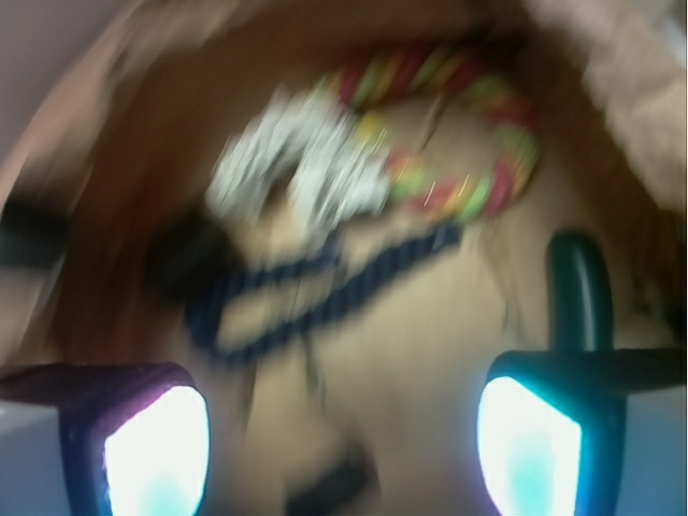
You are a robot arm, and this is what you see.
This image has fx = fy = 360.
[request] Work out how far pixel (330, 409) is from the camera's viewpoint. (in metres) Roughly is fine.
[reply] 0.18 metres from the camera.
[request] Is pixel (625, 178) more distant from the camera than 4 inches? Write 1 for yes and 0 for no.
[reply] 1
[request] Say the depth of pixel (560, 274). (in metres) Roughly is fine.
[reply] Approximately 0.16 metres.
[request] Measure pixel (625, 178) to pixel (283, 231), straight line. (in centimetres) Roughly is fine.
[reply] I get 17 centimetres.
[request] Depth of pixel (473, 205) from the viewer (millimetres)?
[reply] About 174 millimetres.
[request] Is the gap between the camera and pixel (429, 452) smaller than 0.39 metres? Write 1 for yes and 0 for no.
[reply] 1
